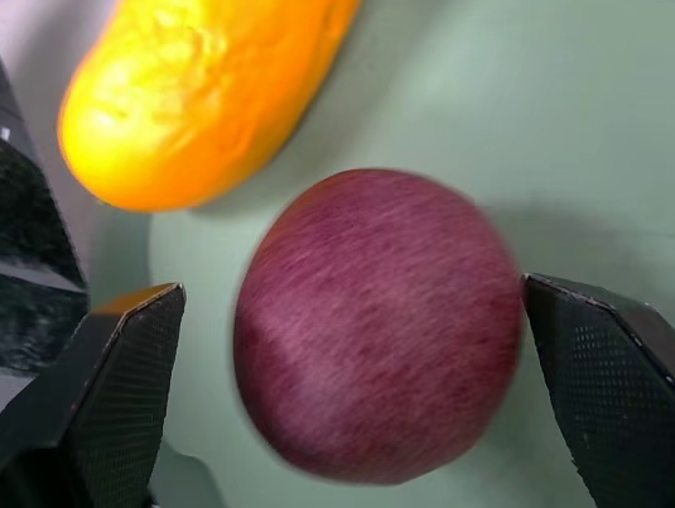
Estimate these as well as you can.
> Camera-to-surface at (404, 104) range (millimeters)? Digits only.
148
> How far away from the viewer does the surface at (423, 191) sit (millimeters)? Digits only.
91
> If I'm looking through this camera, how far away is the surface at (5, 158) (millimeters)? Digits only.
539
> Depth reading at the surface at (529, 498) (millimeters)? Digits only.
100
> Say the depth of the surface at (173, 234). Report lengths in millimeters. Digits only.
168
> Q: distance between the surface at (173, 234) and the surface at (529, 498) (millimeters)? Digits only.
130
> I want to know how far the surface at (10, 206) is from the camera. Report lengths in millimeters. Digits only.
547
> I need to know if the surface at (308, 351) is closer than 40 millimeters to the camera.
No.
